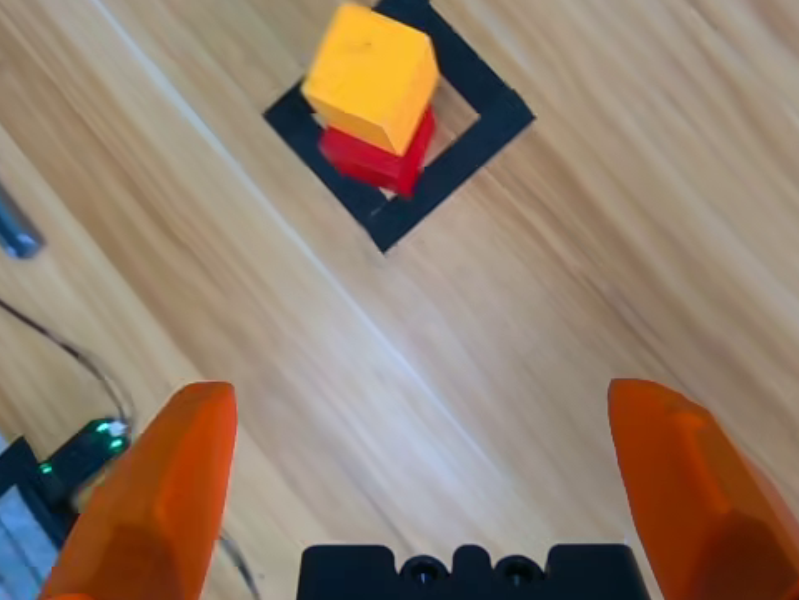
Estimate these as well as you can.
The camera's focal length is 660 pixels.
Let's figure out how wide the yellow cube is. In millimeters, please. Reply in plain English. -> The yellow cube is approximately 52 mm in width.
